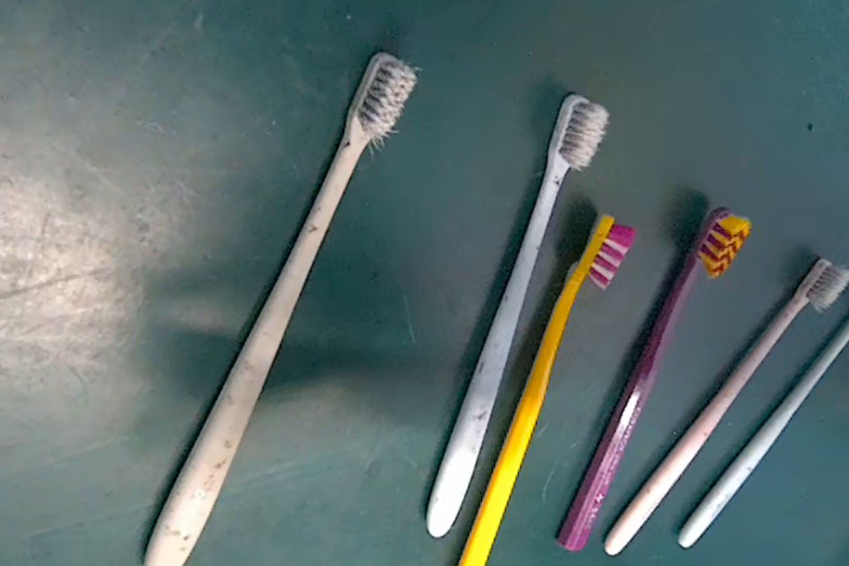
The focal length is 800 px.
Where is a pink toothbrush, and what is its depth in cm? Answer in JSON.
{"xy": [725, 229], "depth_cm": 33.4}
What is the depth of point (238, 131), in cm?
22.1
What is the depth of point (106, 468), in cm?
25.1
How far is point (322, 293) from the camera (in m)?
0.262
